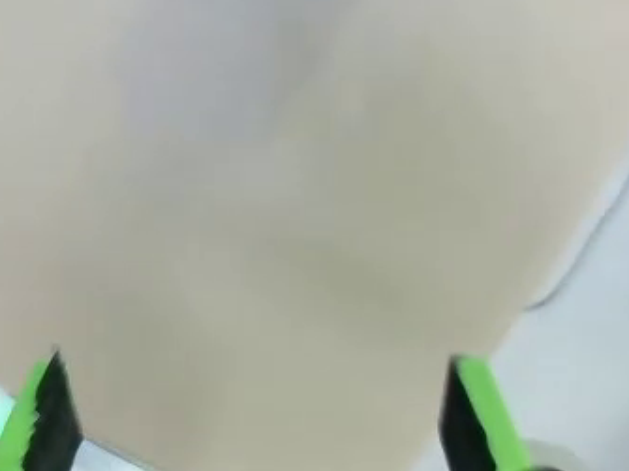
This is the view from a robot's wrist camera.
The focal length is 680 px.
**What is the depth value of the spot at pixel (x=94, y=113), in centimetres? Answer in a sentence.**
Its depth is about 33.5 centimetres.

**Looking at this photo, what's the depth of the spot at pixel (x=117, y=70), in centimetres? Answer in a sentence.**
The spot at pixel (x=117, y=70) sits about 32.8 centimetres away.

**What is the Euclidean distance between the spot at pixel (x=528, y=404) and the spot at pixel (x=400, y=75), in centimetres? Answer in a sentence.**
I'd say 117.5 centimetres.

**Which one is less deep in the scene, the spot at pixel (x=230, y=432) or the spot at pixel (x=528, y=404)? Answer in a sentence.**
It looks like the spot at pixel (x=230, y=432) is nearer.

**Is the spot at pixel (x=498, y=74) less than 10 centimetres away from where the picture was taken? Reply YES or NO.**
NO

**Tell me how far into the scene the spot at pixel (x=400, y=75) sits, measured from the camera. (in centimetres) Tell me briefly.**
Maybe 32.8 centimetres.

